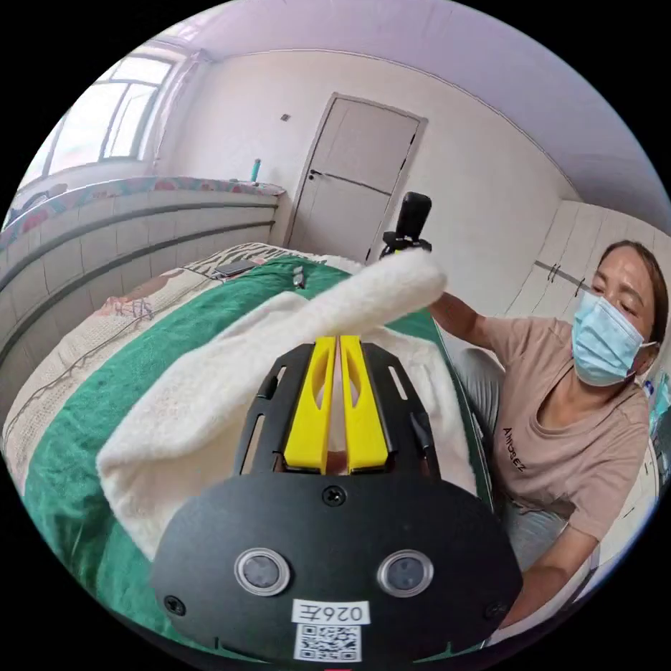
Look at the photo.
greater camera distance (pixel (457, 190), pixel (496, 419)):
Pixel (457, 190)
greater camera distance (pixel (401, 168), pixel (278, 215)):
Pixel (278, 215)
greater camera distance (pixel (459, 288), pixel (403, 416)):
Pixel (459, 288)
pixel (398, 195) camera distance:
1.9 m
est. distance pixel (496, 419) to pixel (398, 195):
2.3 m
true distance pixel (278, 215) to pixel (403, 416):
2.7 m
